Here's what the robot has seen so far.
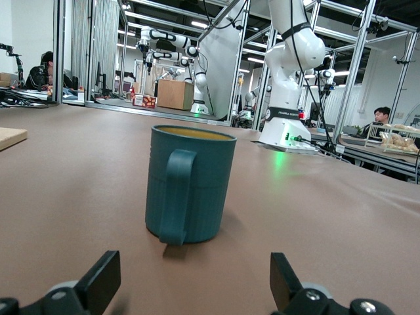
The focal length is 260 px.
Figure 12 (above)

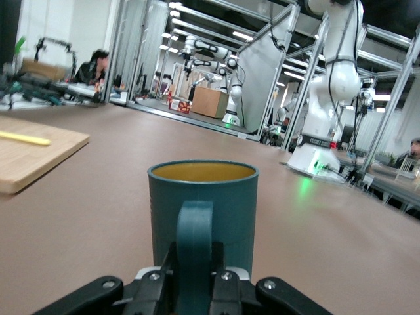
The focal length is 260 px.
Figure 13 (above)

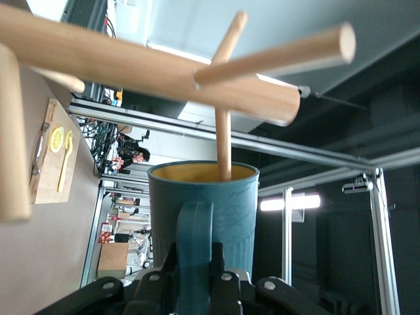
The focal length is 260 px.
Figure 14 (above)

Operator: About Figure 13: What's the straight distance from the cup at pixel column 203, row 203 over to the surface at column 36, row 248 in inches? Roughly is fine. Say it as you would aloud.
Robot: Seven inches
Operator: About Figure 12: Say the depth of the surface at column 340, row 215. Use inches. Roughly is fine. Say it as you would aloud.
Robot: Fourteen inches
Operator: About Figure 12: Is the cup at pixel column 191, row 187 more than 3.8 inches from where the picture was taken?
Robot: Yes
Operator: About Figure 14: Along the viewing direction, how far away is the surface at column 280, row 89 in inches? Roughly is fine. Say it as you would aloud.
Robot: Six inches
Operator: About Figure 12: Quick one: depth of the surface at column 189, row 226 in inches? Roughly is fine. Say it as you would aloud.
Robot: Nine inches
